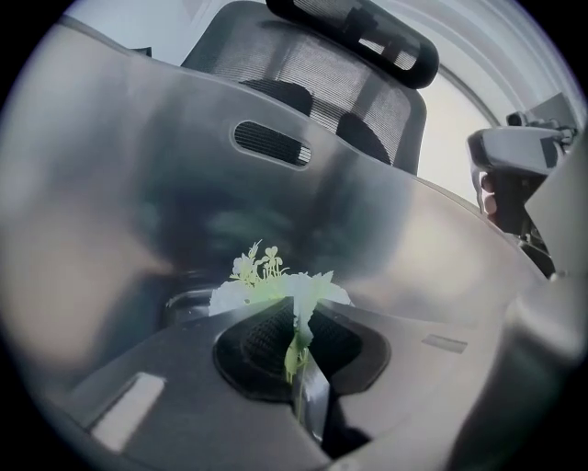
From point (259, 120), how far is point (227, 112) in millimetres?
28

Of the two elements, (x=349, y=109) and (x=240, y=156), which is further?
(x=349, y=109)

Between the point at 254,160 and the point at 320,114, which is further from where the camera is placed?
the point at 320,114

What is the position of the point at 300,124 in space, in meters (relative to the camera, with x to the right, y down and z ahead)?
(0.004, -0.104, 0.115)

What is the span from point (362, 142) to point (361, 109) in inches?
40.78

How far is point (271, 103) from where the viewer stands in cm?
9.4

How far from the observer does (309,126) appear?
0.119 metres

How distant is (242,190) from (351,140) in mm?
174

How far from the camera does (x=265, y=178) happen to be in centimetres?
13.5

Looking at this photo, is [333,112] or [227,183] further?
[333,112]

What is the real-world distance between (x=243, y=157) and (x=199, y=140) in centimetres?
4.1

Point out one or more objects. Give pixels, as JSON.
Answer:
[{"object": "flowers", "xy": [276, 286]}]

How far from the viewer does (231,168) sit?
0.378 feet

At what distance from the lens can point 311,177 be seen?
15.5 cm

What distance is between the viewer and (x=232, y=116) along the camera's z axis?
8.7 cm

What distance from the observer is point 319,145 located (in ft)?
0.444

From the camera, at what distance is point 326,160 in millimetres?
149

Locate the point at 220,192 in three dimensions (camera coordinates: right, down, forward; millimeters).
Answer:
(-75, -38, 125)
